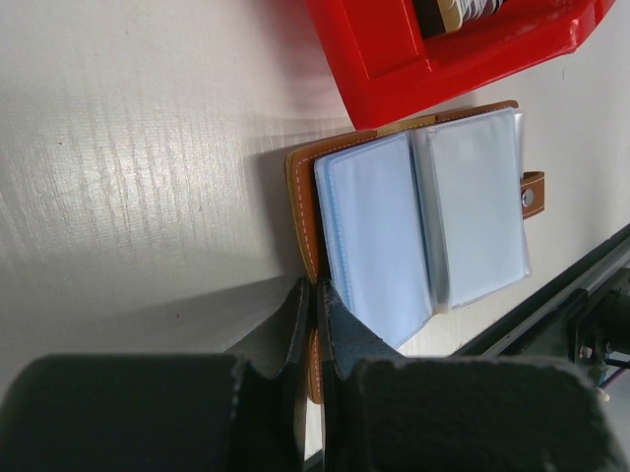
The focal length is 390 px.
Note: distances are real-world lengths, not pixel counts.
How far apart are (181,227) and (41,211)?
0.122ft

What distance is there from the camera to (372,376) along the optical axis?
0.106 ft

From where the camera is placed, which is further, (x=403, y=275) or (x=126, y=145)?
(x=403, y=275)

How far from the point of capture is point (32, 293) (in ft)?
0.329

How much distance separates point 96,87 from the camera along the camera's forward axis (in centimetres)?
10.5

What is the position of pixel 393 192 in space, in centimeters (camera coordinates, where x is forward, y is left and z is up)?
(15.6, -3.2, 1.7)

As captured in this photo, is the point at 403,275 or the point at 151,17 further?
the point at 403,275

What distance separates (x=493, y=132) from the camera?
0.560 feet

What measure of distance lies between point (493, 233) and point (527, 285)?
156 millimetres

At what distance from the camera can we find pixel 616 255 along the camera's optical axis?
0.455m

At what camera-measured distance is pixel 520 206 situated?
186 mm

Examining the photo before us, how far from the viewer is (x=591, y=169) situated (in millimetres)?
368

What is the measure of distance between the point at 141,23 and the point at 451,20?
0.309 feet

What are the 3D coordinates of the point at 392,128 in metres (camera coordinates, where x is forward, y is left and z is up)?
(0.166, -0.034, 0.045)

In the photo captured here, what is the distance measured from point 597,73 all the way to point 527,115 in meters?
0.146

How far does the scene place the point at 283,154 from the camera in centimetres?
14.5

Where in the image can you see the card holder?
(423, 226)

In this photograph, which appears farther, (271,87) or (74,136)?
(271,87)
